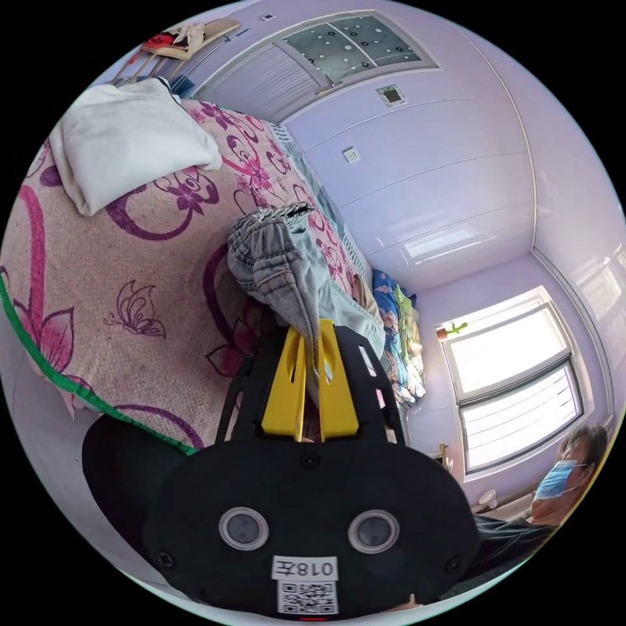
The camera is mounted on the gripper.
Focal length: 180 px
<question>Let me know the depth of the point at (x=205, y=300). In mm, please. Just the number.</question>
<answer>258</answer>
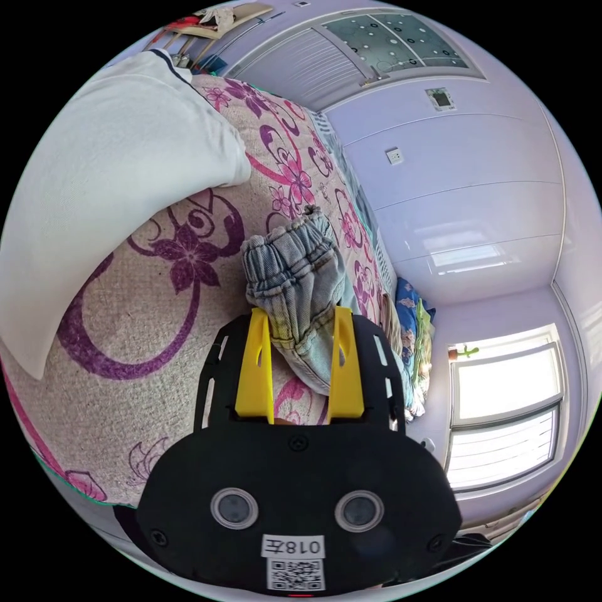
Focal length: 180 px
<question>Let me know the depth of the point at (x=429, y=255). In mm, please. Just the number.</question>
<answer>1564</answer>
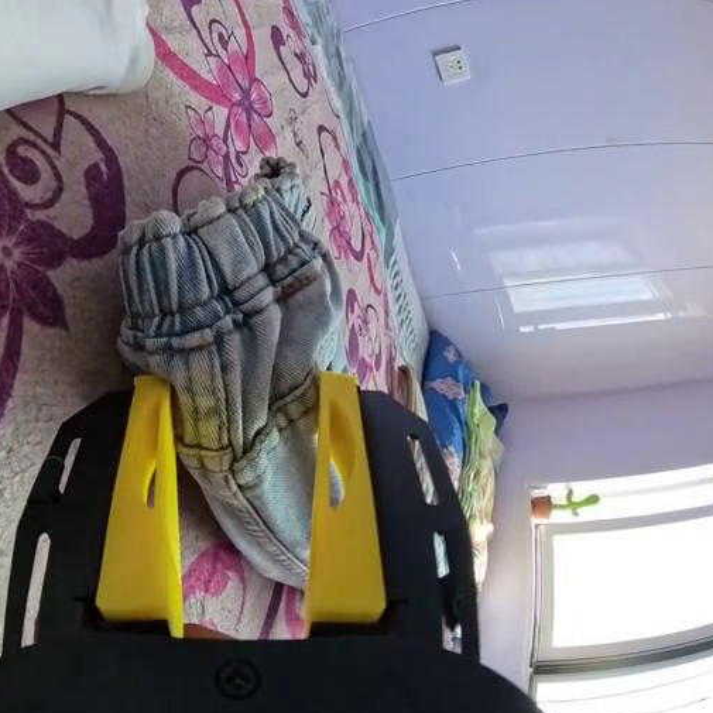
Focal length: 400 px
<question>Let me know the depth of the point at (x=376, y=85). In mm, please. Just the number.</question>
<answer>1381</answer>
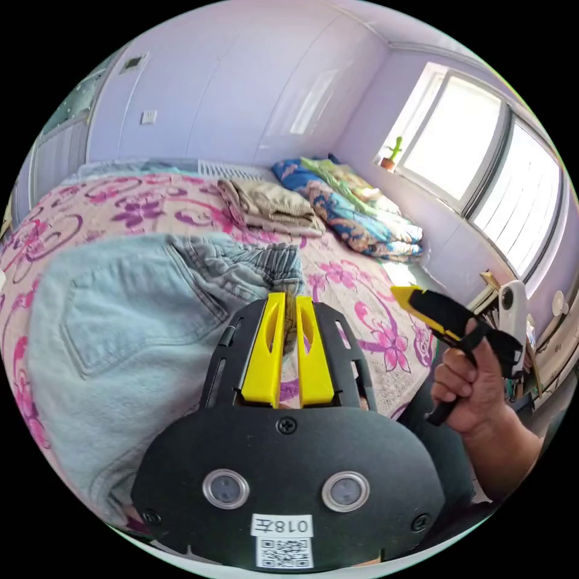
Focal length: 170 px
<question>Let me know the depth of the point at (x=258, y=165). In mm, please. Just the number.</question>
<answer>1404</answer>
